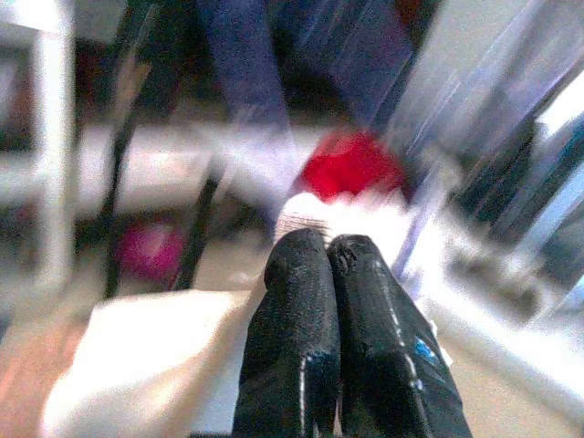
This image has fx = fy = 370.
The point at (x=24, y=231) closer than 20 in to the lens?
no
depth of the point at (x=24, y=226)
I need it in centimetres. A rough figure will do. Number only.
94
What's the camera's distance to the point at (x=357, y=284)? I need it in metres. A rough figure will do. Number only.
0.07
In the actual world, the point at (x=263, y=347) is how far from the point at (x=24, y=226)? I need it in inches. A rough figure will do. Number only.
44
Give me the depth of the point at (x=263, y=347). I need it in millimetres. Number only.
61
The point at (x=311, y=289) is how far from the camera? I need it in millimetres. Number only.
68
